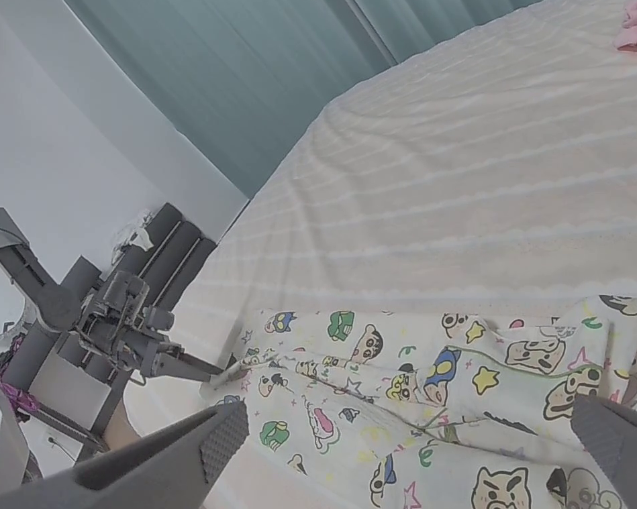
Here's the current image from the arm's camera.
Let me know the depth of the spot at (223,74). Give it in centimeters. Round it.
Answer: 195cm
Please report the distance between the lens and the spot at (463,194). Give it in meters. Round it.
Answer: 0.45m
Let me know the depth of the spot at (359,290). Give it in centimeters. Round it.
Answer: 48cm
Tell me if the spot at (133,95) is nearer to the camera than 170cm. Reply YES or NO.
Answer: NO
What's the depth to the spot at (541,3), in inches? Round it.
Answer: 30in
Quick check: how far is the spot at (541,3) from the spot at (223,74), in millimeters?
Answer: 1748mm
